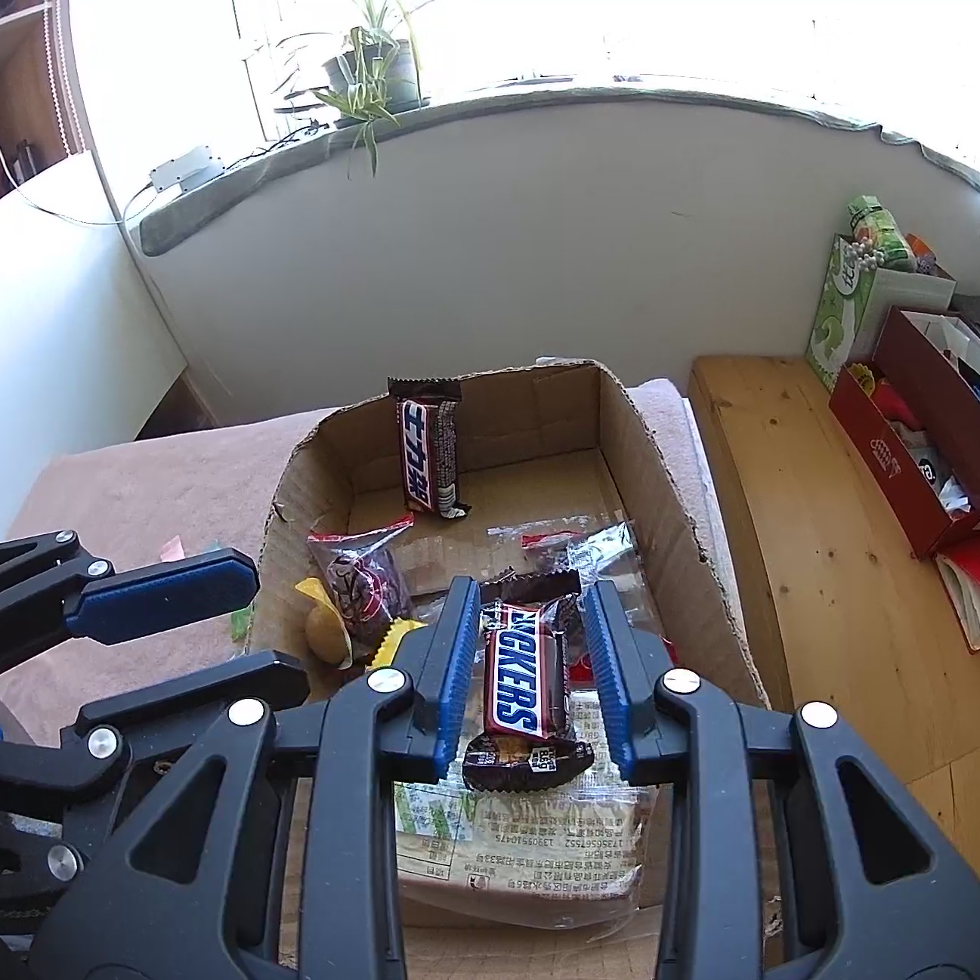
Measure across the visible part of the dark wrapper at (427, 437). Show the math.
Physical size ≈ 7.0 cm
Opposite edges: (424, 378), (431, 514)
Size in pixels = √((431 - 424)² + (514 - 378)²) = 136 px
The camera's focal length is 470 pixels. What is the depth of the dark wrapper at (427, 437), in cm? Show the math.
Depth = focal length · physical size / size in pixels = 470 · 7.0 / 136 = 24.2 cm
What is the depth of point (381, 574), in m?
0.193
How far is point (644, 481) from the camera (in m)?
0.205
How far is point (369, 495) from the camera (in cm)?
27.0
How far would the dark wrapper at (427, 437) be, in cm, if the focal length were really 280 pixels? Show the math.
Depth = focal length · physical size / size in pixels = 280 · 7.0 / 136 = 14.4 cm
